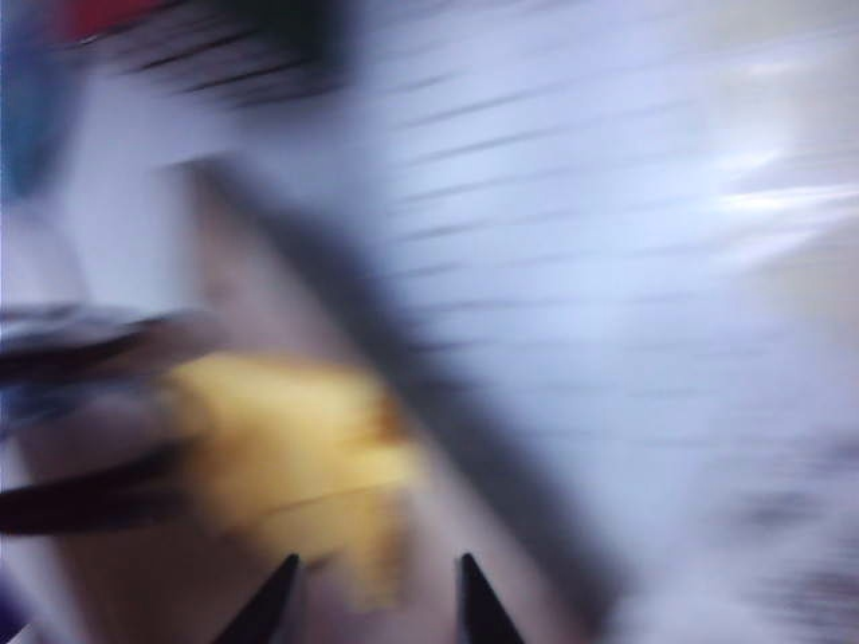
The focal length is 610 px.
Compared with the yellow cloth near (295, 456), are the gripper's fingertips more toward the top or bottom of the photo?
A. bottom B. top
A. bottom
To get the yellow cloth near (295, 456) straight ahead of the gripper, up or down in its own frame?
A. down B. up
A. down
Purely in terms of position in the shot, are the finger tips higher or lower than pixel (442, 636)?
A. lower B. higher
B. higher
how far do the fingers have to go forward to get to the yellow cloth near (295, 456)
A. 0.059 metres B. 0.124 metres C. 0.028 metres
A. 0.059 metres
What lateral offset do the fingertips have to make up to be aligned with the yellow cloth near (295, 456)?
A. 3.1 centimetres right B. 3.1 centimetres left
B. 3.1 centimetres left
